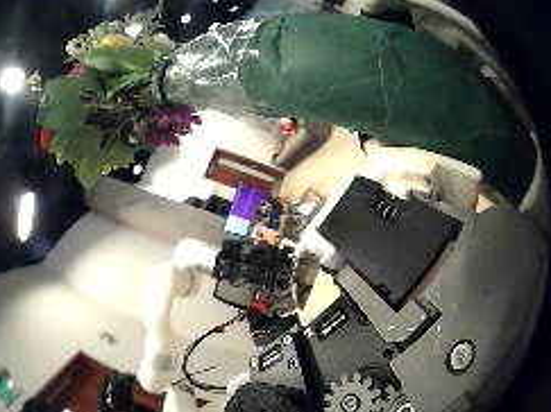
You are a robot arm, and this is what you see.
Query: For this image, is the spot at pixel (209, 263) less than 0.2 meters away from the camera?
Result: No
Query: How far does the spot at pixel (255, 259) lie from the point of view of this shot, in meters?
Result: 0.298 meters
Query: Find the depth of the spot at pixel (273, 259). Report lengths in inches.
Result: 11.9 inches
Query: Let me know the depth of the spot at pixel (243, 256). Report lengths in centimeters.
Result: 29.8 centimeters
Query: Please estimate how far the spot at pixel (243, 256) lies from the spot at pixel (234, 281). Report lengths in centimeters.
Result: 4.9 centimeters
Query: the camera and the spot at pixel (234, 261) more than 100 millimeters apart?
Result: Yes
